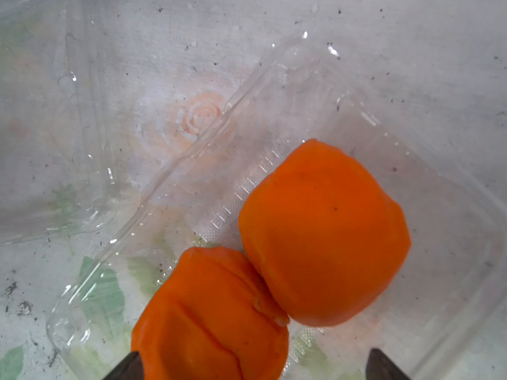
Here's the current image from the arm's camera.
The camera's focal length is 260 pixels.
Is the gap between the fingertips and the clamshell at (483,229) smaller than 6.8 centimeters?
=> no
